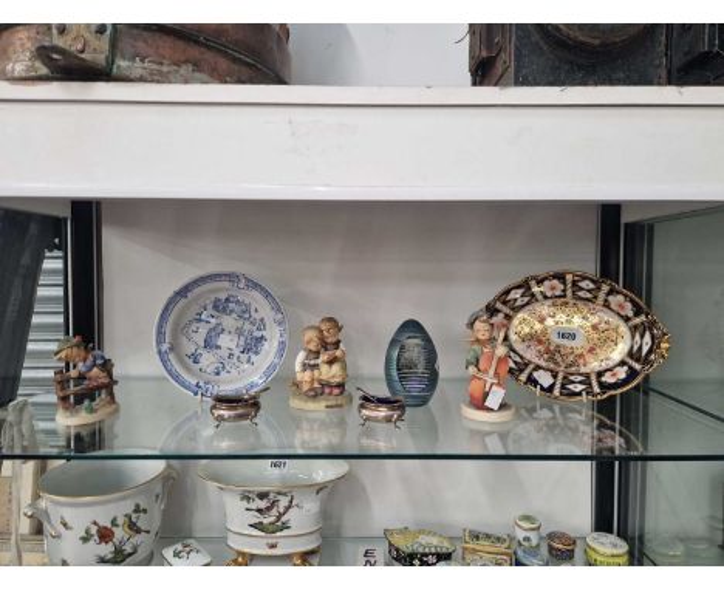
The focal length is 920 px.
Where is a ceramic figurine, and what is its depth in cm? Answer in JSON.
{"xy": [486, 370], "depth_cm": 107.9}
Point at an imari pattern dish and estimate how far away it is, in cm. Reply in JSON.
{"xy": [577, 334], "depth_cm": 115.2}
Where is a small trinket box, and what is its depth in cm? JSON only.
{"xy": [418, 546], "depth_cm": 118.3}
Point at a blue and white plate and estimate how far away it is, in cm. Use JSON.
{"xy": [221, 334], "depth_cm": 118.6}
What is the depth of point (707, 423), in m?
1.106
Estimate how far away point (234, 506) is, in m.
1.156
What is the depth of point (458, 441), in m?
1.052
